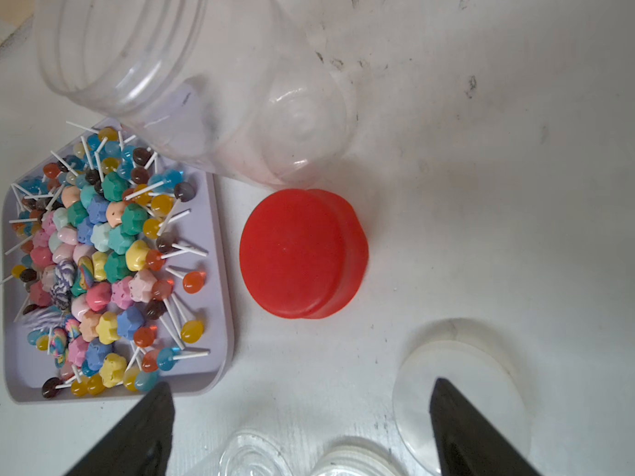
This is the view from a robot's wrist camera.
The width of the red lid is 71 mm.
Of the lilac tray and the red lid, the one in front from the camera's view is the red lid.
